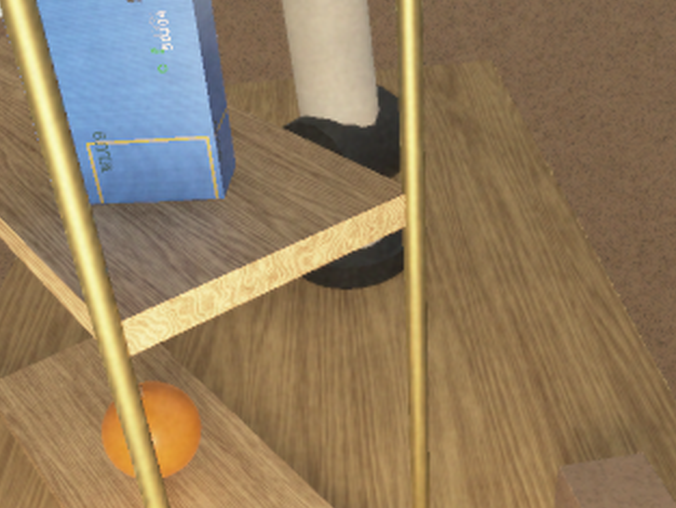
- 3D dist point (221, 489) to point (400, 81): 41.3 cm.
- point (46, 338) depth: 90.9 cm.
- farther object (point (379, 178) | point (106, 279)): Point (379, 178).
